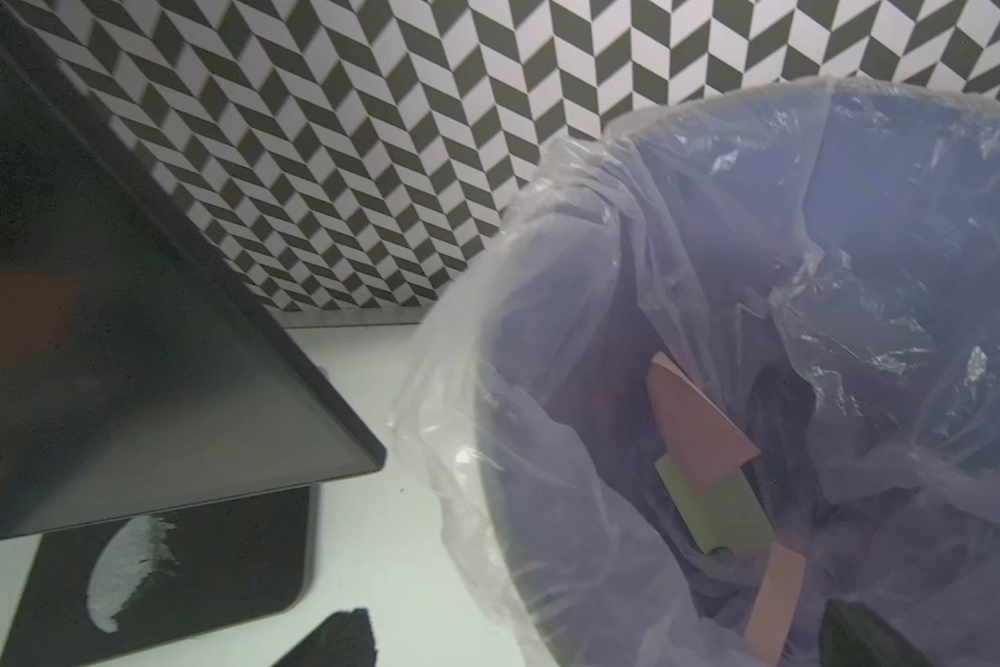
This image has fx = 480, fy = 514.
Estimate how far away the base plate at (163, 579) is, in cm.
41.5
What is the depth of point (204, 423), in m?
0.185
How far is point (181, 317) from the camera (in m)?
0.148
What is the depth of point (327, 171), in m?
0.405
